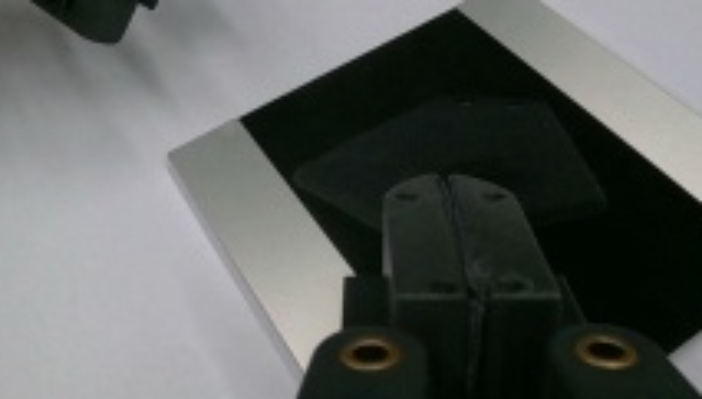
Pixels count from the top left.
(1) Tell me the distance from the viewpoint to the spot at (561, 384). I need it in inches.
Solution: 2.6 in
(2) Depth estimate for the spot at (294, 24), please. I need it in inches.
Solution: 11.8 in
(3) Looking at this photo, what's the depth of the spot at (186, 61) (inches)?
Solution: 11.6 in
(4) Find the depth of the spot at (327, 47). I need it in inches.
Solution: 11.3 in
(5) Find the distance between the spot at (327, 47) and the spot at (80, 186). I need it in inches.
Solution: 4.2 in
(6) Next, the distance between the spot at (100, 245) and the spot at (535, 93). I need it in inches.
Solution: 6.3 in
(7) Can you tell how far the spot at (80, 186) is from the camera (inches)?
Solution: 10.2 in
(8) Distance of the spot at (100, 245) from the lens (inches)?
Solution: 9.5 in
